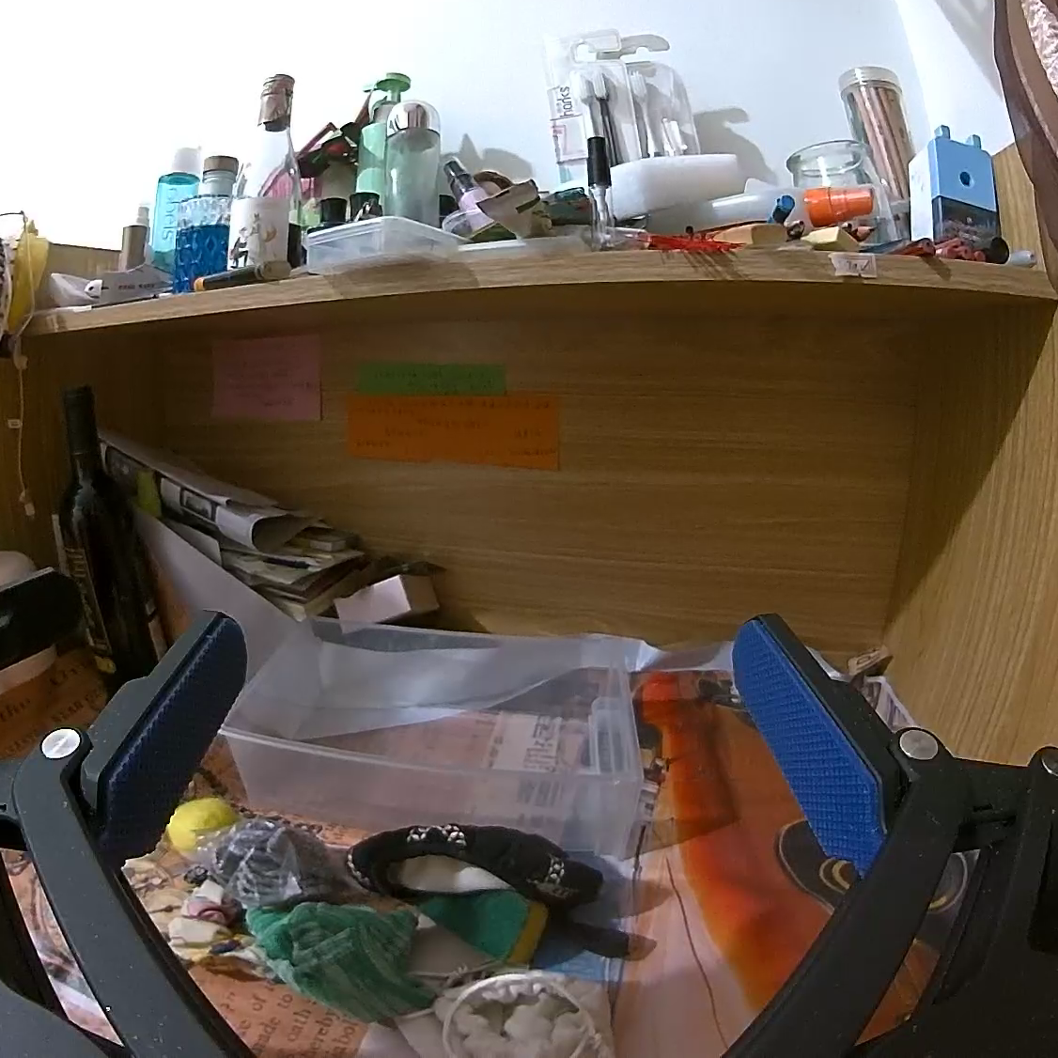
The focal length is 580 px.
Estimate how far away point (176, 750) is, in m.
0.075
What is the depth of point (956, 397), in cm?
32.1
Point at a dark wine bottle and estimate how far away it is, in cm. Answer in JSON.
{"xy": [104, 555], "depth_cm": 40.1}
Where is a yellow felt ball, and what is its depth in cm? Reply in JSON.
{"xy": [198, 817], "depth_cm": 26.3}
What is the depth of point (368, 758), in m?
0.296
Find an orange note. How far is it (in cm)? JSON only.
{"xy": [511, 432], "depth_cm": 51.6}
